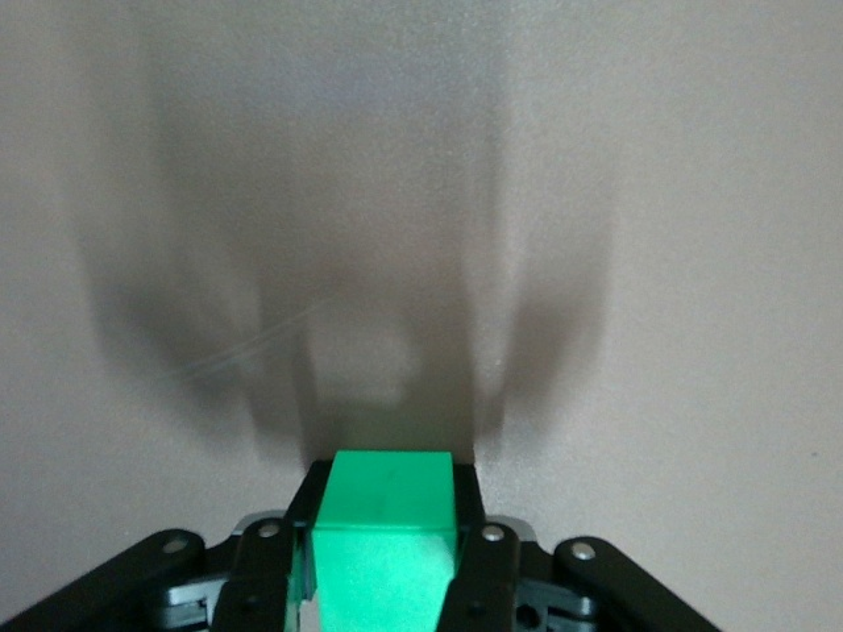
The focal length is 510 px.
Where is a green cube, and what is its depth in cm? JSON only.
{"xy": [385, 540], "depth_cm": 11.9}
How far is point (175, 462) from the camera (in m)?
0.154
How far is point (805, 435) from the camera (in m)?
0.148
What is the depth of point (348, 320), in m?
0.141
